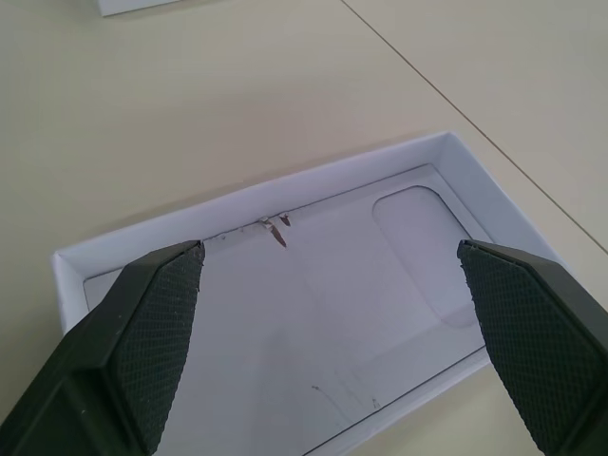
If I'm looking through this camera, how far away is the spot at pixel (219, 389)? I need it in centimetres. Roughly 13.0 centimeters from the viewpoint.
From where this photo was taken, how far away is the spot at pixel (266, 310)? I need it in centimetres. About 14.9 centimeters from the camera.
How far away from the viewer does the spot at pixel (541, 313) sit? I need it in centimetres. 6.8 centimeters.
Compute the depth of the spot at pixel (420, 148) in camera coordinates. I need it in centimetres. Roughly 19.1 centimeters from the viewpoint.
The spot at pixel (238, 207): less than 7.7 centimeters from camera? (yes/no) No
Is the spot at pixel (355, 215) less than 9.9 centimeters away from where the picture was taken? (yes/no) No
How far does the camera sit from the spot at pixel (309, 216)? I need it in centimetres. 17.4 centimeters or so.
